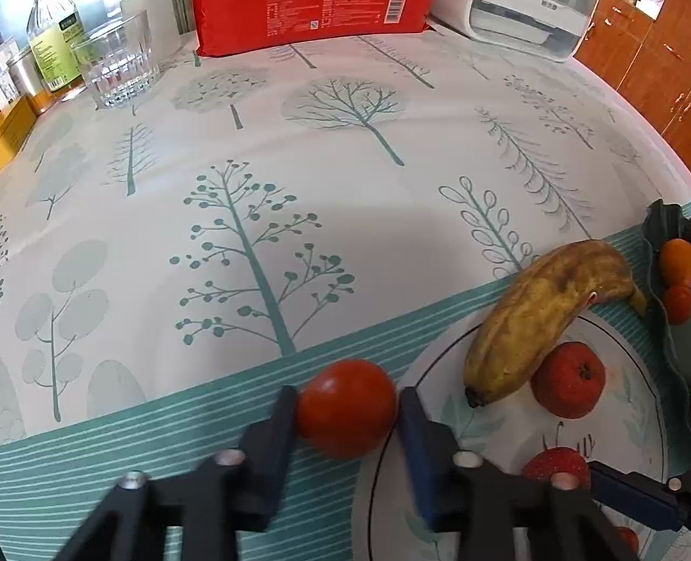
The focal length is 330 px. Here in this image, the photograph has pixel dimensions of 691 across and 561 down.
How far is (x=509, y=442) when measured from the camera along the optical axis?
0.392 feet

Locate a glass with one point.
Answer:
(116,65)

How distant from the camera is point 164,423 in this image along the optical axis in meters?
0.115

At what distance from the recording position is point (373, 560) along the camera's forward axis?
0.308 ft

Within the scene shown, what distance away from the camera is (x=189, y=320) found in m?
0.138

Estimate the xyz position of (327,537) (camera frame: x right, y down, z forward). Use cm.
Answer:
(-0.7, 9.8, 9.8)

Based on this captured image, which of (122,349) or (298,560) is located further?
(122,349)

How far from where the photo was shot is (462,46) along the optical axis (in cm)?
33.1

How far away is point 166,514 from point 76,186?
23.8 cm

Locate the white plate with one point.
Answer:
(635, 400)

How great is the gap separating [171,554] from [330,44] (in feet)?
1.410

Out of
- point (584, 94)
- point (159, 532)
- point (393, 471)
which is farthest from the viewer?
point (584, 94)

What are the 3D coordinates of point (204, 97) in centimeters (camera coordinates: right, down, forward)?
(-11.7, -15.8, 23.1)

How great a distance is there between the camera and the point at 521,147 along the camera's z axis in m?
0.221

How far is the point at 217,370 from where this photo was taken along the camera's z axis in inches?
5.05

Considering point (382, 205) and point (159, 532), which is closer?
point (159, 532)

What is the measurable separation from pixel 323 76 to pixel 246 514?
30.0 cm

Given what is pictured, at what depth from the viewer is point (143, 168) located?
0.611 feet

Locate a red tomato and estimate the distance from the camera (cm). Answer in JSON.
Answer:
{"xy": [346, 406], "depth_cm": 10.0}

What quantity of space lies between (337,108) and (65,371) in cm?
24.3
